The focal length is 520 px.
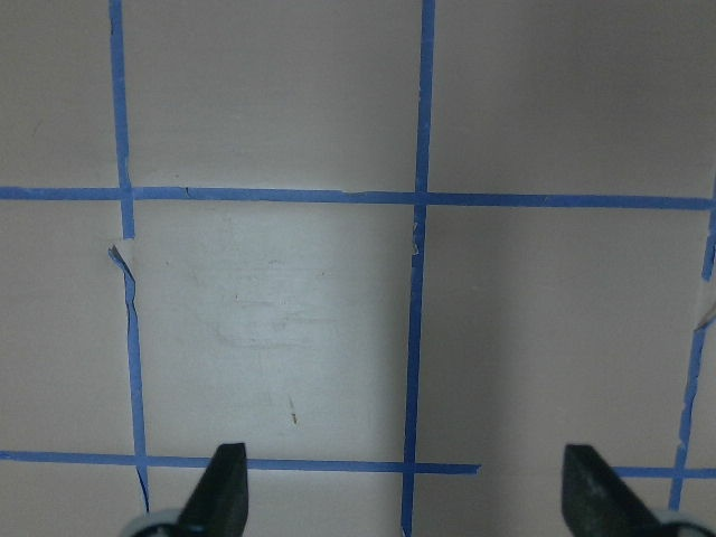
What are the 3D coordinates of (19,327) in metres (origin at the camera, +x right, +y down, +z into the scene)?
(-0.296, 0.049, 0.449)

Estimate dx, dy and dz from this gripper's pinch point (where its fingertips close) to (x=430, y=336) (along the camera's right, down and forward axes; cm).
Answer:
(4.7, -0.1, 28.5)

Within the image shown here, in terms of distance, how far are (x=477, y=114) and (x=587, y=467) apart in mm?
334

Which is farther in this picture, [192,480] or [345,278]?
[192,480]

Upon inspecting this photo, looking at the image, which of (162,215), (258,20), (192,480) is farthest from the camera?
(192,480)

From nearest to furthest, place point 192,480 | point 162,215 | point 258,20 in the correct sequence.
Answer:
point 258,20 → point 162,215 → point 192,480

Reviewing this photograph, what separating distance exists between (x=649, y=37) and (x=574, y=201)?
0.136 metres

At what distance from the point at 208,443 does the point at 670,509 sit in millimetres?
424

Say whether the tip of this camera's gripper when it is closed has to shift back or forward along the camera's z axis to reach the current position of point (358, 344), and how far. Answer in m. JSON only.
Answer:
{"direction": "forward", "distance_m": 0.287}

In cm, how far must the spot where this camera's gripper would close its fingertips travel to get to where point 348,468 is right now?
33.2

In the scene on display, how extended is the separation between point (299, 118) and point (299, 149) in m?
0.024

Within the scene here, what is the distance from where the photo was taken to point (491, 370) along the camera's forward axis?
0.450 meters

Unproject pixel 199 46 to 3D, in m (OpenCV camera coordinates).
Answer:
(-0.126, -0.176, 0.406)

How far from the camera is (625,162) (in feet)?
1.369

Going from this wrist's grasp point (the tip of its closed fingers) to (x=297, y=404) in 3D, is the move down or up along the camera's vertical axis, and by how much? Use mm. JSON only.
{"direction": "down", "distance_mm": 61}

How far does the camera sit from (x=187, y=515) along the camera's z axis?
112 mm

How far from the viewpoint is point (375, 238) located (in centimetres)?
43.1

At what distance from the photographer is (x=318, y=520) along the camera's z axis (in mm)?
478

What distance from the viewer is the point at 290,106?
1.355ft

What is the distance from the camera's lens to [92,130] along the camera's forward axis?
0.419m

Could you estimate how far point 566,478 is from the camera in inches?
5.60

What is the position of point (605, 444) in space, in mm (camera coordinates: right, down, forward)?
(218, 155, 461)

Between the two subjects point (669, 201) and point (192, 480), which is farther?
point (192, 480)

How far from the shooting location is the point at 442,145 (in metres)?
0.417

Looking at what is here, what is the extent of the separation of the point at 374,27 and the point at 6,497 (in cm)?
53.0

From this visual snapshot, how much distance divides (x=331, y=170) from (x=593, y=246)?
0.225 metres
